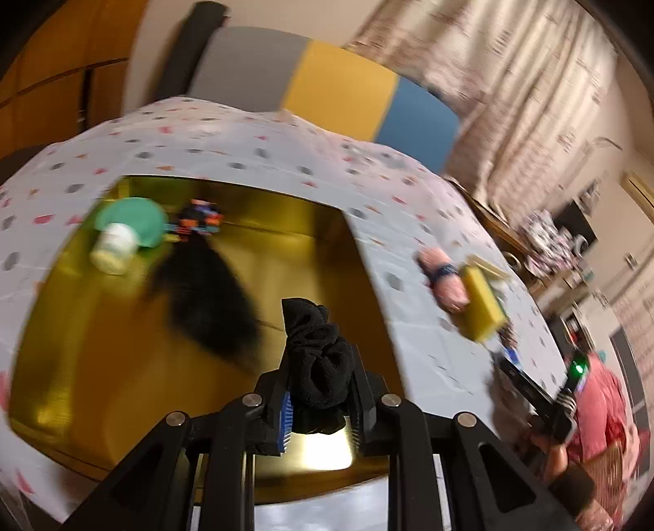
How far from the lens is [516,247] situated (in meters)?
1.086

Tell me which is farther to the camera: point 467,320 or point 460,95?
point 460,95

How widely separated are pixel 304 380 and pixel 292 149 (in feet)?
1.849

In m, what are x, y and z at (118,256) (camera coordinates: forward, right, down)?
(0.166, -0.182, -0.012)

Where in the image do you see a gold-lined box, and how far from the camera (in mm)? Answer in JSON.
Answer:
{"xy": [121, 368], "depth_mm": 128}

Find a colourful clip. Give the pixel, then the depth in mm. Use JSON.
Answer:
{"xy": [199, 220], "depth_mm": 214}

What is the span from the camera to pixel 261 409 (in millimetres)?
68

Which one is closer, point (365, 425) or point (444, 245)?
point (365, 425)

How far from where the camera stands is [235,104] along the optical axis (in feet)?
2.470

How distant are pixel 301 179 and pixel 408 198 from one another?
32.8cm

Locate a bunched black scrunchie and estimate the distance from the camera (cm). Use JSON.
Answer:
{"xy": [316, 357], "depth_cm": 9.2}

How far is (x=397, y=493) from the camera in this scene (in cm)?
3.6

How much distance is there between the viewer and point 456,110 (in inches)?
37.39

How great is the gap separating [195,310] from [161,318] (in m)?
0.044

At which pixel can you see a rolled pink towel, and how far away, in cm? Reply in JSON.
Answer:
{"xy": [446, 281], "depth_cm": 36.2}

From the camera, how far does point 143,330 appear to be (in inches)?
6.17

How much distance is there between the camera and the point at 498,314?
0.296 meters

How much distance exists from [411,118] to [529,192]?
102.9 centimetres

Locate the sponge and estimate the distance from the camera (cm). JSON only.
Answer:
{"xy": [483, 306], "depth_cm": 31.7}

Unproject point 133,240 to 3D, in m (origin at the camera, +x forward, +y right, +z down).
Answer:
(0.183, -0.177, -0.027)

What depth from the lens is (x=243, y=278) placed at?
0.235m

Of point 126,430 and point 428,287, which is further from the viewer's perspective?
point 428,287

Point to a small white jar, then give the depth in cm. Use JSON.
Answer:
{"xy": [114, 248], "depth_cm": 16.2}
